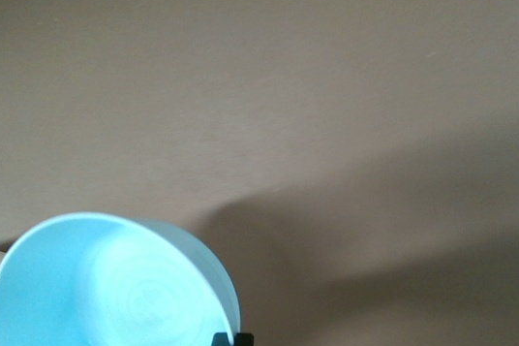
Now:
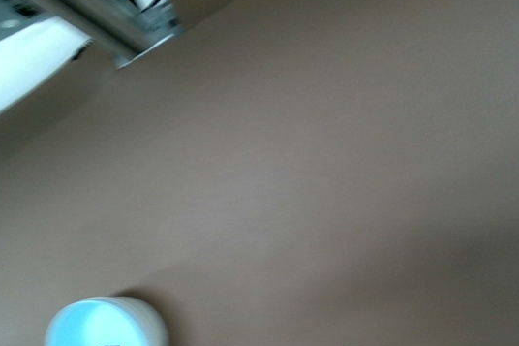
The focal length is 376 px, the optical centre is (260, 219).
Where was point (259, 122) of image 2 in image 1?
[225, 18]
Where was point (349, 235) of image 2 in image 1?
[338, 222]
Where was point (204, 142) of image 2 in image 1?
[138, 42]
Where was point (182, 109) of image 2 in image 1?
out of view
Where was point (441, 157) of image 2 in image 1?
[514, 119]
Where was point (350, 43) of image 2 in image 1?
out of view
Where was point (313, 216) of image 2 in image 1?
[288, 184]
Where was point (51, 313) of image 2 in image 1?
out of view
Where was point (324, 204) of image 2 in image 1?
[309, 169]
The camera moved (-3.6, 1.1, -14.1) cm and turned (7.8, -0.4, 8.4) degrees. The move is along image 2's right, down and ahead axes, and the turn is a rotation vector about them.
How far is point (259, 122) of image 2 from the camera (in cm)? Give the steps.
In image 1: (225, 18)
Lens distortion: small
Corrected for the turn = (225, 18) rotated by (-7.8, 0.4, -8.4) degrees = (206, 86)
Parallax in x = 206 - 259 = -53 px
Pixels from centre = 206 - 260 = -54 px
Depth = (focal length * move right - pixels from centre * move ahead) / parallax = (376 * (-3.6) - (-54) * (-14.1)) / (-53) = (-1353.6 - 761.4) / (-53) = -2115 / (-53) = 39.9 cm
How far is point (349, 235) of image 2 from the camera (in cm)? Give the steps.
In image 1: (338, 222)
Lens distortion: small
Corrected for the turn = (338, 222) rotated by (-7.8, 0.4, -8.4) degrees = (345, 262)
Parallax in y = 262 - 235 = 27 px
Pixels from centre = 262 - 219 = 43 px
Depth = (focal length * move down - pixels from centre * move ahead) / parallax = (376 * 1.1 - 43 * (-14.1)) / 27 = (413.6 - (-606.3)) / 27 = 1019.9 / 27 = 37.8 cm
